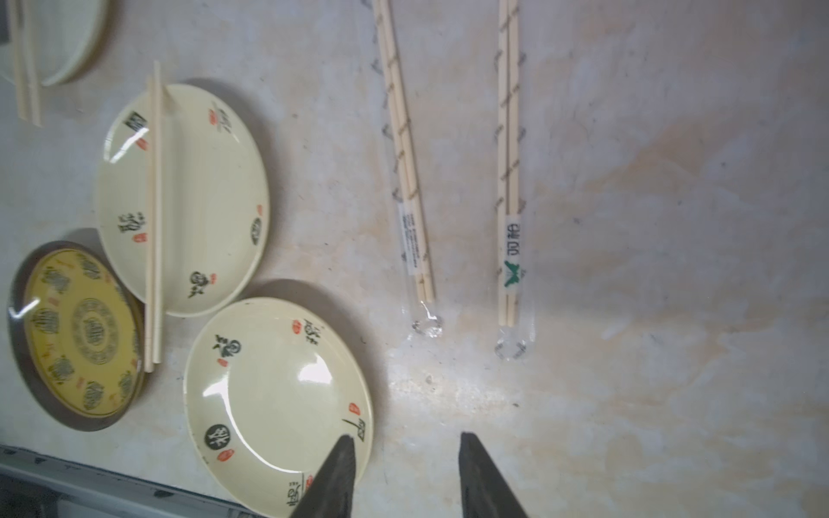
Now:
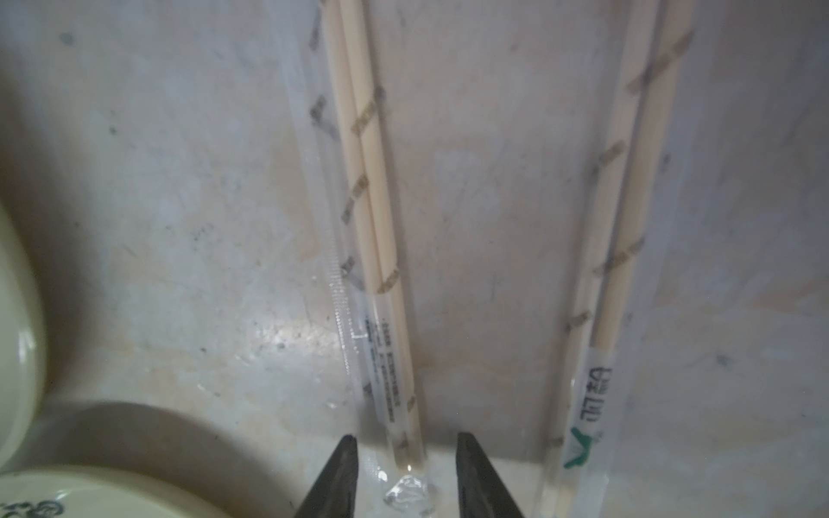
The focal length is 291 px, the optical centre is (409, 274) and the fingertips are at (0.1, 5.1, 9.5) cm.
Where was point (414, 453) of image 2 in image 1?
[427, 288]
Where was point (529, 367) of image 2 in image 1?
[482, 235]
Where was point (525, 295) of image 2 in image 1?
[474, 196]
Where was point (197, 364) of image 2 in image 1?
[322, 252]
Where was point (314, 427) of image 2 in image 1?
[376, 284]
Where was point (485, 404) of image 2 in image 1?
[463, 259]
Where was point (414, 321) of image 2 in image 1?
[425, 216]
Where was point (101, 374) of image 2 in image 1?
[275, 263]
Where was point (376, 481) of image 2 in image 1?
[408, 316]
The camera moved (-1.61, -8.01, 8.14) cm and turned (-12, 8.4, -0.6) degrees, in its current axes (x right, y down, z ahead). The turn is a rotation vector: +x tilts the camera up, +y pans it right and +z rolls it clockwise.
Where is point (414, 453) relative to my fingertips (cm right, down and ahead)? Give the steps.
In image 1: (427, 288)
Lens distortion: small
With the camera's turn undone = (427, 288) rotated by (12, -8.4, 0.6) degrees = (384, 226)
Disparity in y = 226 - 453 = -227 px
Pixels from centre = 226 - 274 = -48 px
Depth = (focal length * move down - pixels from centre * move ahead) / disparity = (291 * (-8.01) - (-48) * 8.14) / (-227) = (-2330.91 - (-390.72)) / (-227) = -1940.19 / (-227) = 8.5 cm
Right of the camera ~ 0.2 cm
Down from the camera ~ 4.9 cm
Offset = (right, down, depth) - fingertips = (0.2, 4.9, 8.5) - (0.1, 5.1, 9.5) = (0.1, -0.2, -1.0) cm
Between the fingers? yes
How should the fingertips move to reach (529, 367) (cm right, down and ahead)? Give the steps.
In image 1: (482, 235)
Lens distortion: small
With the camera's turn undone = (482, 235) rotated by (12, -8.4, 0.6) degrees = (441, 173)
Disparity in y = 173 - 367 = -194 px
Pixels from centre = 173 - 274 = -101 px
Depth = (focal length * move down - pixels from centre * move ahead) / disparity = (291 * (-8.01) - (-101) * 8.14) / (-194) = (-2330.91 - (-822.14)) / (-194) = -1508.77 / (-194) = 7.8 cm
Right of the camera ~ 3.2 cm
Down from the camera ~ 2.3 cm
Offset = (right, down, depth) - fingertips = (3.2, 2.3, 7.8) - (0.1, 5.1, 9.5) = (3.1, -2.8, -1.7) cm
Between the fingers? no
